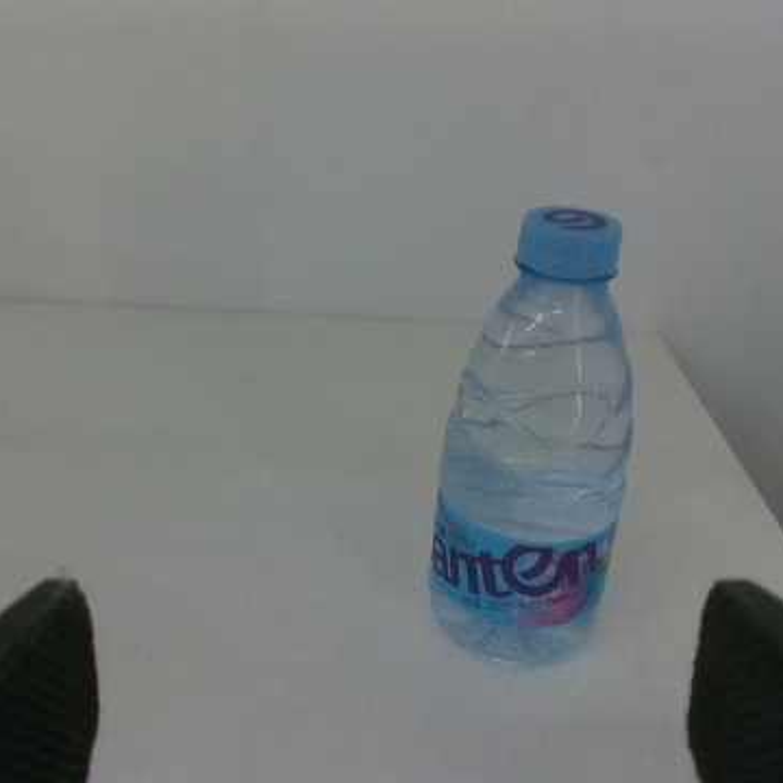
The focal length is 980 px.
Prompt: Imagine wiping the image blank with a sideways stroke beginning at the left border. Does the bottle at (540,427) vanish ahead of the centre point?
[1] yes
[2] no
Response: 2

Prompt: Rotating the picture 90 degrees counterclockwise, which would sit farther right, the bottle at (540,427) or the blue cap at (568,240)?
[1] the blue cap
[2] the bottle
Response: 2

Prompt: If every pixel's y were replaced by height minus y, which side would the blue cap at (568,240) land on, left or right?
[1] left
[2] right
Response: 2

